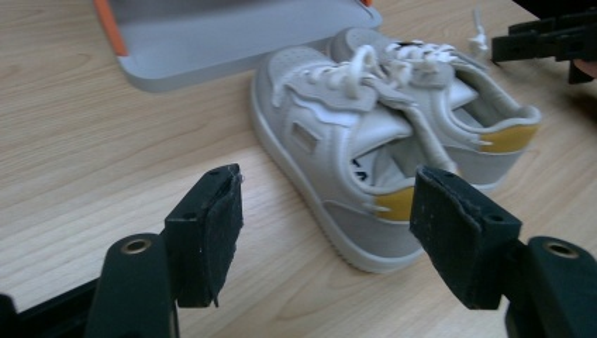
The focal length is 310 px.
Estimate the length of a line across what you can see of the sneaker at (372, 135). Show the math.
Physical span: about 7.7 cm
Opposite edges: (298, 188), (416, 105)
Apparent span = sqrt((416 - 298)^2 + (188 - 105)^2) = 144 px
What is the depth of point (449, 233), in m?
0.079
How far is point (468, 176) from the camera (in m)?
0.185
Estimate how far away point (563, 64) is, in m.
0.343
